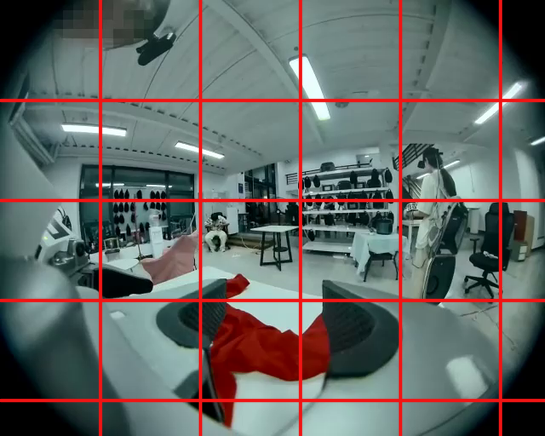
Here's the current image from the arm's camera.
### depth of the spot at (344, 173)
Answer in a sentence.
The camera sees the spot at (344, 173) at a depth of 2.44 meters.

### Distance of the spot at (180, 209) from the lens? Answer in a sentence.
The camera sees the spot at (180, 209) at a depth of 3.84 meters.

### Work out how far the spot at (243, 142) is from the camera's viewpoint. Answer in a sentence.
The camera's distance to the spot at (243, 142) comes out to 3.04 meters.

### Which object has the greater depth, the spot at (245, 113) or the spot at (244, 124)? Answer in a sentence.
Comparing how far the spot at (245, 113) and the spot at (244, 124) are from the camera, the farther is the spot at (244, 124).

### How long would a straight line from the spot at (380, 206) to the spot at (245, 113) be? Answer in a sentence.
As the crow flies, the spot at (380, 206) to the spot at (245, 113) is 3.16 meters.

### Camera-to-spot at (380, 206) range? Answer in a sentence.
Seen from the camera, the spot at (380, 206) lies at a depth of 2.15 meters.

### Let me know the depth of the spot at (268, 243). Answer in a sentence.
Looking through the camera, the spot at (268, 243) is about 3.87 meters away.

